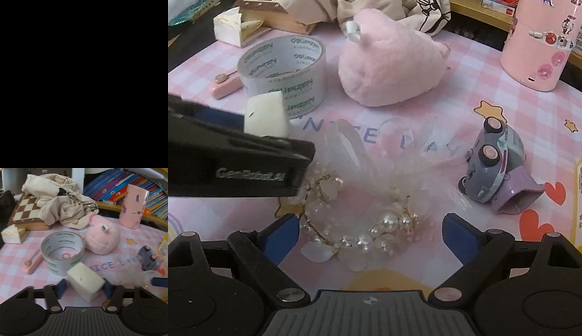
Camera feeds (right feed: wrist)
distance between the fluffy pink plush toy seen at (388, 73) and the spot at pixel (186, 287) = 186 mm
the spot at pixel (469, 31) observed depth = 356 mm
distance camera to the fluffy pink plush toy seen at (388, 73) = 194 mm
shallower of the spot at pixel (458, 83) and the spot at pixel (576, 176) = the spot at pixel (576, 176)
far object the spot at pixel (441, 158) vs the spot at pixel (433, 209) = the spot at pixel (441, 158)
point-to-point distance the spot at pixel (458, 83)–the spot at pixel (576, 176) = 158 mm
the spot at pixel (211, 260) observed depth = 73 mm
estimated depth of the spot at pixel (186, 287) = 49 mm
